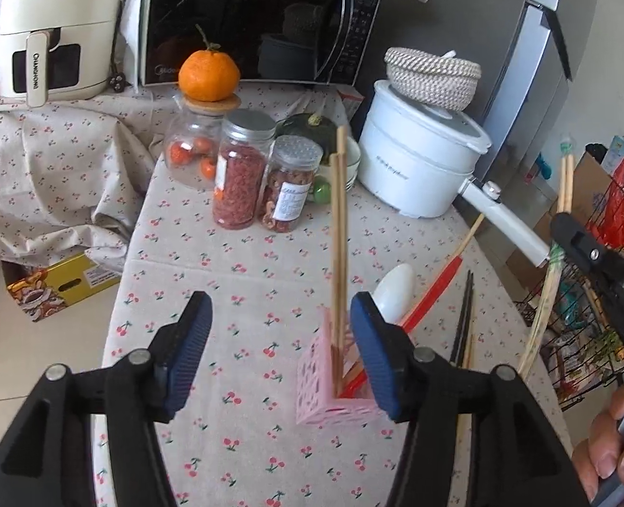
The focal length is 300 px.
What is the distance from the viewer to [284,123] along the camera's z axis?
425 mm

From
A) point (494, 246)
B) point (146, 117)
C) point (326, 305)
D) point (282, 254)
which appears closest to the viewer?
point (326, 305)

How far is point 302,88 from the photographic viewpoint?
0.58 meters

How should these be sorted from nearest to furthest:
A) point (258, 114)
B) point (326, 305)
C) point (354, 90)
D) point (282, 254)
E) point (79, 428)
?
1. point (79, 428)
2. point (258, 114)
3. point (326, 305)
4. point (282, 254)
5. point (354, 90)

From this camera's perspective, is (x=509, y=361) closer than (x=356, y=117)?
Yes

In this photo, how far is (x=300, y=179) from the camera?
0.35 meters

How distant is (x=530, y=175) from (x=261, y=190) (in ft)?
8.65

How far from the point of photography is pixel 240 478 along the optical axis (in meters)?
0.19

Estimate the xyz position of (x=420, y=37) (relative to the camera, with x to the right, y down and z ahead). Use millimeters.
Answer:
(290, -523, 562)

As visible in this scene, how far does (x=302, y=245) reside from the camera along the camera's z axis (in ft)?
1.30

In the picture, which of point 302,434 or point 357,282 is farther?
point 357,282

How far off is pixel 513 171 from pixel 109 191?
1100 millimetres

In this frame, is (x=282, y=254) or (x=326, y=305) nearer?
(x=326, y=305)

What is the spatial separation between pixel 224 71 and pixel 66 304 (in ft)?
1.91

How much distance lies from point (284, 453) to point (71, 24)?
0.61m

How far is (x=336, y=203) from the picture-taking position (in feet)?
0.54

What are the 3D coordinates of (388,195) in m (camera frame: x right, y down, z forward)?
(0.131, -0.097, 0.490)

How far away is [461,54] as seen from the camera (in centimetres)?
50.7

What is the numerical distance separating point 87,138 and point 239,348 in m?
0.39

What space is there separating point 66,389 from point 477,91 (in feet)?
2.47

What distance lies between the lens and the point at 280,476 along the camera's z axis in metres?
0.20

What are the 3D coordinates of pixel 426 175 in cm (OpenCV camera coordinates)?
(18.6, -11.9, 44.0)

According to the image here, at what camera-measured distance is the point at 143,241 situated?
0.32 meters
